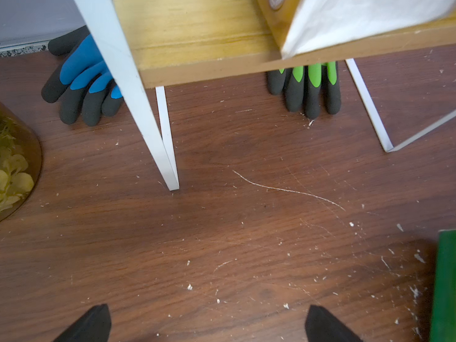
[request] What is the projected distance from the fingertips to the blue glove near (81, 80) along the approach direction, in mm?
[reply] 231 millimetres.
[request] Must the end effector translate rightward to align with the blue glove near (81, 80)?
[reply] No.
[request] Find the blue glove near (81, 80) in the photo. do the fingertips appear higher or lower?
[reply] Lower.
